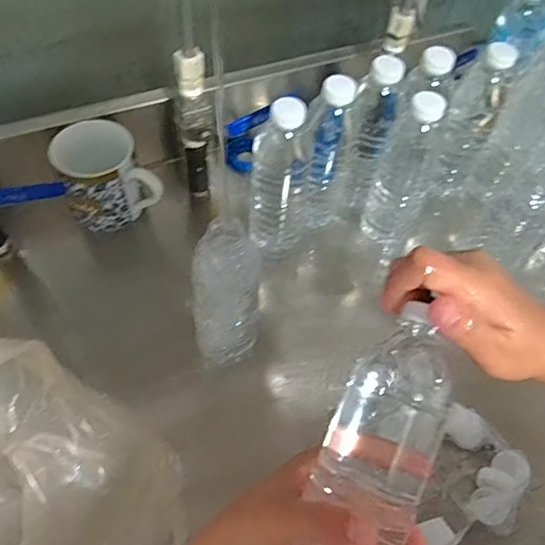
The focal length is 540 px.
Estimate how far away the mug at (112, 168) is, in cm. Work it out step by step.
Endpoints: (69, 125), (131, 222)
Real span ≈ 13.3 cm
Apparent span = sqrt((131 - 69)^2 + (222 - 125)^2) = 115 px
Distance = focal length * real span / apparent span = 540 * 13.3 / 115 = 62.5 cm
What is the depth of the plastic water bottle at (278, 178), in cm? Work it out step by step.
Endpoints: (283, 96), (273, 259)
Real span ≈ 17.6 cm
Apparent span = sqrt((283 - 273)^2 + (259 - 96)^2) = 163 px
Distance = focal length * real span / apparent span = 540 * 17.6 / 163 = 58.3 cm
